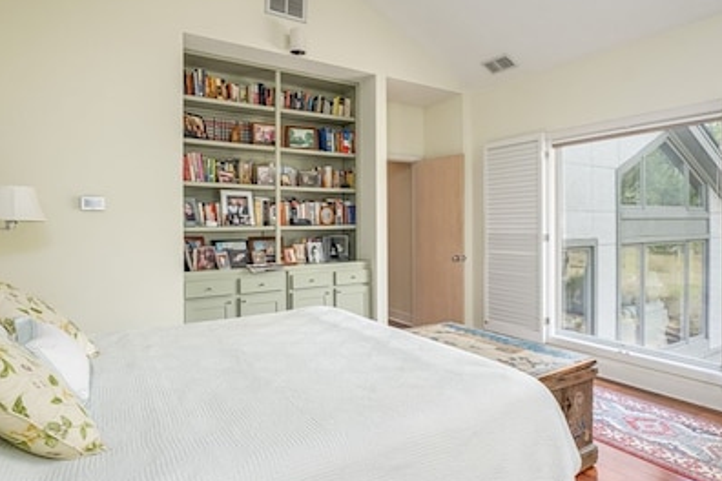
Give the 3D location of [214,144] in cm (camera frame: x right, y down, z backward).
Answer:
(-115, -77, -398)

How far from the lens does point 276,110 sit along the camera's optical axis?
4210 mm

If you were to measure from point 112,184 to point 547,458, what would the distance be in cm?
305

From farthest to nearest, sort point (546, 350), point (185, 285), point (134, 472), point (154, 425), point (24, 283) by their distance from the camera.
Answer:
point (185, 285) → point (24, 283) → point (546, 350) → point (154, 425) → point (134, 472)

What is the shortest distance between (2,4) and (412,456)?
11.4 ft

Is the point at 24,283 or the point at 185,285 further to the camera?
the point at 185,285

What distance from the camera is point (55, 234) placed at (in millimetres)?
3226

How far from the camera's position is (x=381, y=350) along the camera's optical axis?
6.97 ft

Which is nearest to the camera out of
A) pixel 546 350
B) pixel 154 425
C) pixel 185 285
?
pixel 154 425

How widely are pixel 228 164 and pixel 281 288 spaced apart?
1132 mm

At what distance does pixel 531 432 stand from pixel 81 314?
289cm

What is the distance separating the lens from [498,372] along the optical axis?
5.87ft

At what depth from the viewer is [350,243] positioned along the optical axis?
4.80 metres

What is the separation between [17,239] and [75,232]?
11.6 inches

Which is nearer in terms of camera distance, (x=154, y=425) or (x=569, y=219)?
(x=154, y=425)

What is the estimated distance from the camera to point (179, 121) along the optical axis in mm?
3544

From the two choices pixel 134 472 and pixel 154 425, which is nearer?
pixel 134 472

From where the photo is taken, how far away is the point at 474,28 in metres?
3.97

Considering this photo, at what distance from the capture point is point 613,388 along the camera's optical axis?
138 inches

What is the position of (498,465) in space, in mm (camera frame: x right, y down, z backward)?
(438, 702, -1509)

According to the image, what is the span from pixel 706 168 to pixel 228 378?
4611mm

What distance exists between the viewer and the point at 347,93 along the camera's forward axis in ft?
15.6

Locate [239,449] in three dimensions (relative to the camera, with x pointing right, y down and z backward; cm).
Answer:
(-29, 51, -125)
